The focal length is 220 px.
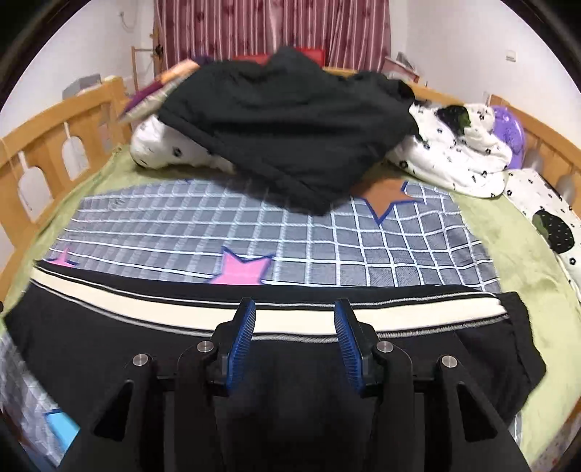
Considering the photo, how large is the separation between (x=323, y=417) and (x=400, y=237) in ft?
1.006

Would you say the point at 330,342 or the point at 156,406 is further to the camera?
the point at 330,342

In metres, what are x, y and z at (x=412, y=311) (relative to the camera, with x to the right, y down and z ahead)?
(0.137, 0.075, 0.228)

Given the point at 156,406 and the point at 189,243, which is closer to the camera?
the point at 156,406

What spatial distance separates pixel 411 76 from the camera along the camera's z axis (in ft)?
4.387

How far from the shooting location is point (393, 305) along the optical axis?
237 millimetres

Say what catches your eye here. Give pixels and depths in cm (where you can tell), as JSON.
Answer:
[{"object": "pants", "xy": [108, 338]}, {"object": "wooden rail", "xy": [54, 145]}, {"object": "quilt", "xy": [326, 236], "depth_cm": 35.7}]

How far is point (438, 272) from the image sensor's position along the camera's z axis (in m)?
0.303

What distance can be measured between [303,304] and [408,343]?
0.128 metres

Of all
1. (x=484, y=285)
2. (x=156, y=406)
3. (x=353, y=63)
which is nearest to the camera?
(x=156, y=406)

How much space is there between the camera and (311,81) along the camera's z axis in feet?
1.151

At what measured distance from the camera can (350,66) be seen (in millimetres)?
1648

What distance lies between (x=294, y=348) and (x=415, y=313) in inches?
5.63

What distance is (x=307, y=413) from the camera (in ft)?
0.542

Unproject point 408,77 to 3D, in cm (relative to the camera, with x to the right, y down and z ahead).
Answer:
(99.5, -148.9, 134.5)

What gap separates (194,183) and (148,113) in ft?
1.133

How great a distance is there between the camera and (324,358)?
0.203 m

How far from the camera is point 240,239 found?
0.352 meters
